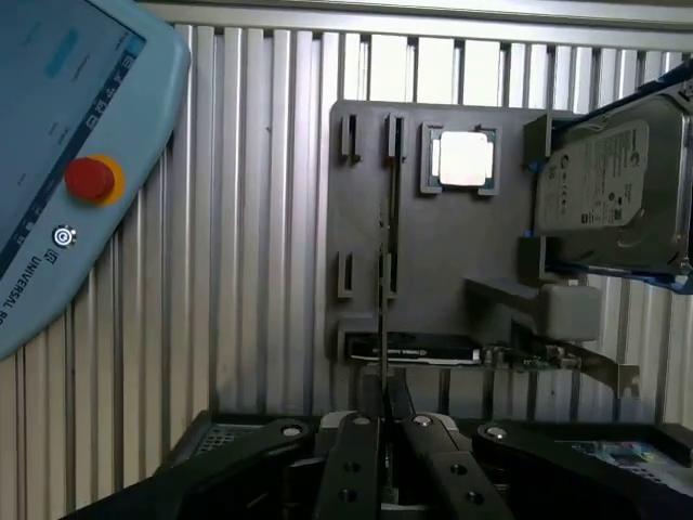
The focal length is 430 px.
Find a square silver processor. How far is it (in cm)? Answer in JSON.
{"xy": [462, 154], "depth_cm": 33.9}
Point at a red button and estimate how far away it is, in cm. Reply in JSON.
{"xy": [90, 181], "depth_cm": 29.3}
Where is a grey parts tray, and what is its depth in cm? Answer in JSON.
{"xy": [456, 233], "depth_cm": 35.7}
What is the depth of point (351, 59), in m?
0.354
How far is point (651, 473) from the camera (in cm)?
31.2
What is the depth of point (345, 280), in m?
0.346
